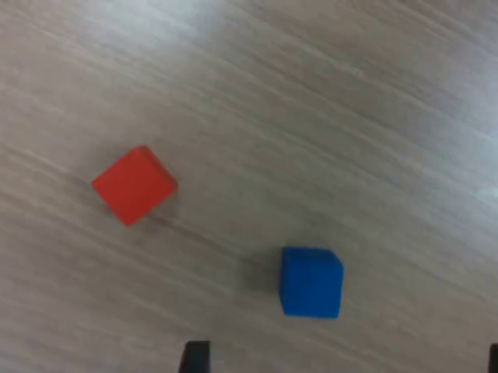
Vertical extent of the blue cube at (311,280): 3 cm
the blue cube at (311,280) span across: 3 cm
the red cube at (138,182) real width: 3 cm
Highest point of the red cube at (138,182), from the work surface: 3 cm
